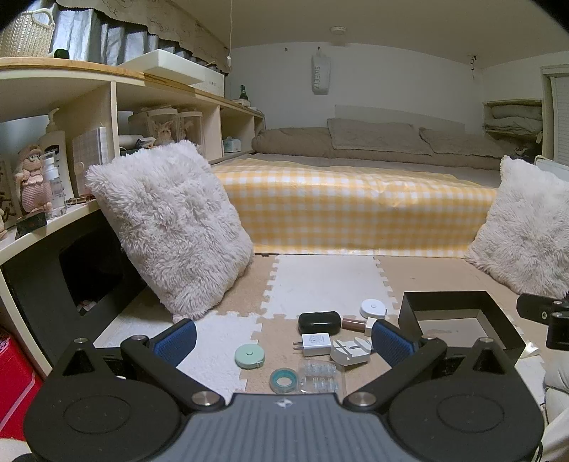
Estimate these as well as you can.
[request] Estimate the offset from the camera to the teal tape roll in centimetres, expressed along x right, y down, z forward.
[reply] (-0.1, 18.4, 37.4)
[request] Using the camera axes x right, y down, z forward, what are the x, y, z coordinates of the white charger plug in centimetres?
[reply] (5.1, 13.8, 41.7)
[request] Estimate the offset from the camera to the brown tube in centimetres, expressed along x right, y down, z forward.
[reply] (12.9, 12.0, 46.8)
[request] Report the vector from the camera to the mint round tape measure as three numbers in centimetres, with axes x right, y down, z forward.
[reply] (-5.6, 15.7, 41.0)
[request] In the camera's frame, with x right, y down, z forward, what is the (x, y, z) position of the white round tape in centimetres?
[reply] (17.6, 9.8, 50.4)
